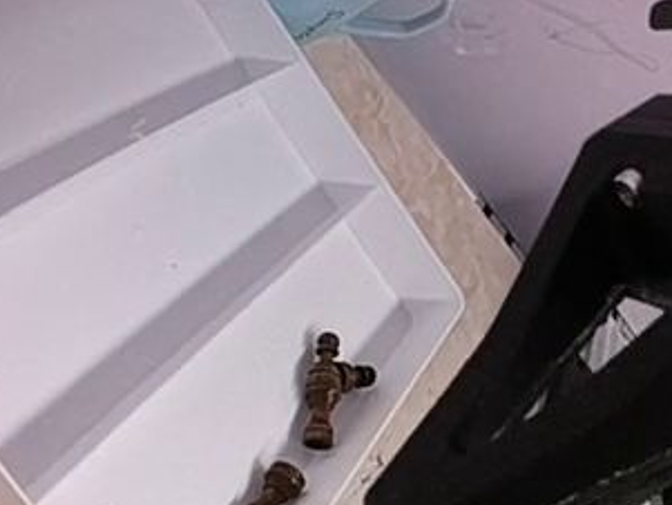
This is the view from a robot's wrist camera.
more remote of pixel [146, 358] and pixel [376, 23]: pixel [376, 23]
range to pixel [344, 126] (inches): 16.4
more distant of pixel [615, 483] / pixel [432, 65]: pixel [432, 65]
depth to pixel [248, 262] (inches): 14.8
